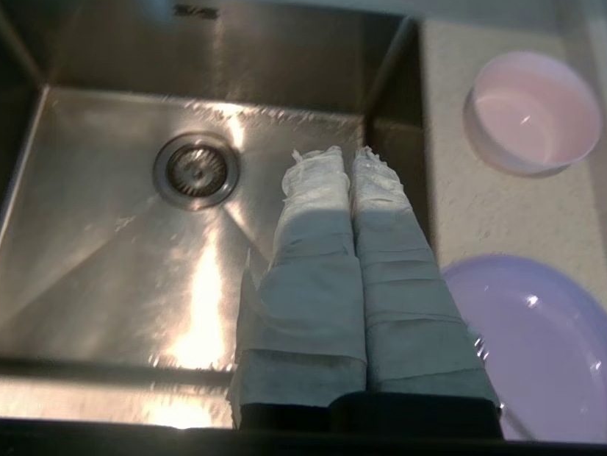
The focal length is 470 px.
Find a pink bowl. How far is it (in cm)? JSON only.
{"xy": [533, 122], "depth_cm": 47.0}
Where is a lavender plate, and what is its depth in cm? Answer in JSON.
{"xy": [562, 368], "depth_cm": 37.8}
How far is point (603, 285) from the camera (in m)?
0.41
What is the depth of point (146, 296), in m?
0.56
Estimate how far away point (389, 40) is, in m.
0.54
